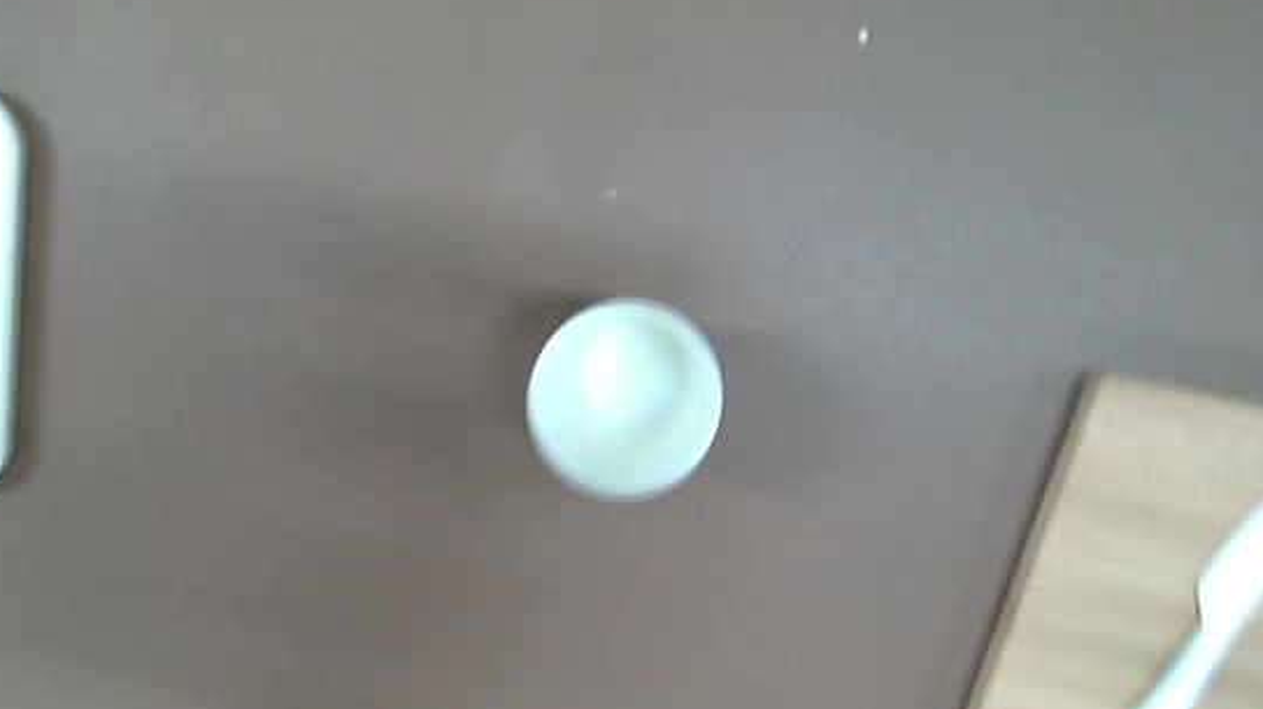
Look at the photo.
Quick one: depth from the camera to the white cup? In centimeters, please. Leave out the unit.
37.8

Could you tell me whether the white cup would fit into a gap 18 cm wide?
yes

